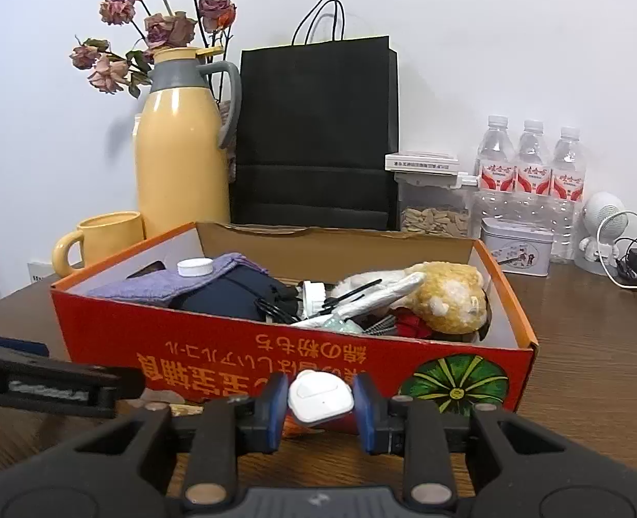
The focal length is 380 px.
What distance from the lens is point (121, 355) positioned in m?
0.237

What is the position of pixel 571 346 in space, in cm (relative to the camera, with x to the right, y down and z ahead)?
(23.9, 7.8, 29.7)

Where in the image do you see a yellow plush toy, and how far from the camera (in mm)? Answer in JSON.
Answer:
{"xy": [449, 297], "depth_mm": 259}

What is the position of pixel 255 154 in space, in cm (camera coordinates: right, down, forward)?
(-10.3, -17.2, 61.0)

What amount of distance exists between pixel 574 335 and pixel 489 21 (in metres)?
0.525

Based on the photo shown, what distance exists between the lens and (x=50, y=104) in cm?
87.2

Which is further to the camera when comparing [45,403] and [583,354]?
[583,354]

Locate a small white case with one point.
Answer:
[319, 395]

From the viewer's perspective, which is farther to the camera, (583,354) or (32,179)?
(32,179)

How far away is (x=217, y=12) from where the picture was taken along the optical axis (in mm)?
477

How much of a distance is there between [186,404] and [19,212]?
129.4 cm

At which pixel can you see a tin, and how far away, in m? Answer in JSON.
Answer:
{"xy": [517, 246], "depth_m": 0.486}

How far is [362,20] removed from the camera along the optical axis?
587 mm

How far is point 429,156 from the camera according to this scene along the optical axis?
52.9 cm

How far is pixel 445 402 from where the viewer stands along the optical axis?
18.5cm

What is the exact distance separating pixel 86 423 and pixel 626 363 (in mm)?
447

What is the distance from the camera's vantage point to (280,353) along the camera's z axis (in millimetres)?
199

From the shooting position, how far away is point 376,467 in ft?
0.602

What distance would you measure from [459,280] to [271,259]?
0.771 feet

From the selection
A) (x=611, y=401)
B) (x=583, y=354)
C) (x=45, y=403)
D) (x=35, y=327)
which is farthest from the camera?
(x=35, y=327)
